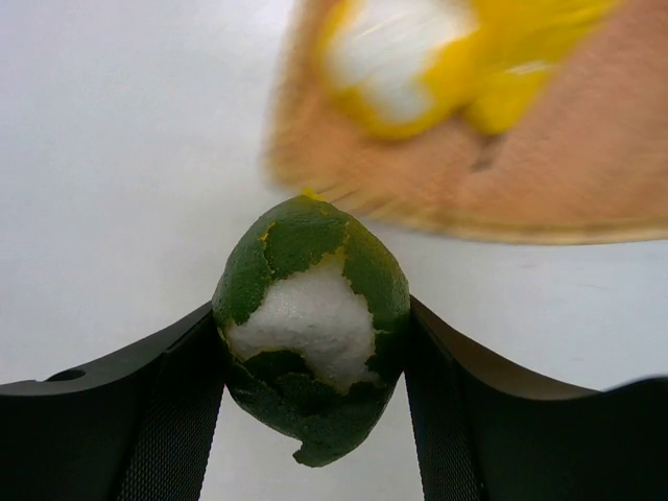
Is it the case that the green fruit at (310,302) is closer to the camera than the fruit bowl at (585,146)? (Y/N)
Y.
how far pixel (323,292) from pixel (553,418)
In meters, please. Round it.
It's about 0.06 m.
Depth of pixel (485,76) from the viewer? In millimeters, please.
Somewhere near 181 mm.
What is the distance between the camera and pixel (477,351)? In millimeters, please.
That's 94 mm.
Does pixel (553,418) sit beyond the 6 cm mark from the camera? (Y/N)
N.
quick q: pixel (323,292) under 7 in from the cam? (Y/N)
Y.
